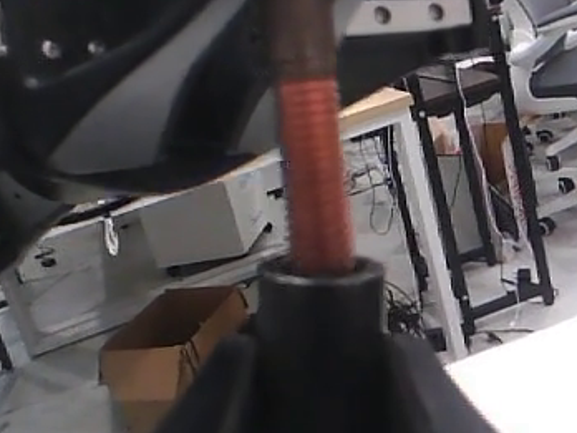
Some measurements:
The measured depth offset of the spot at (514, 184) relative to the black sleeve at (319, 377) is 2.36 meters.
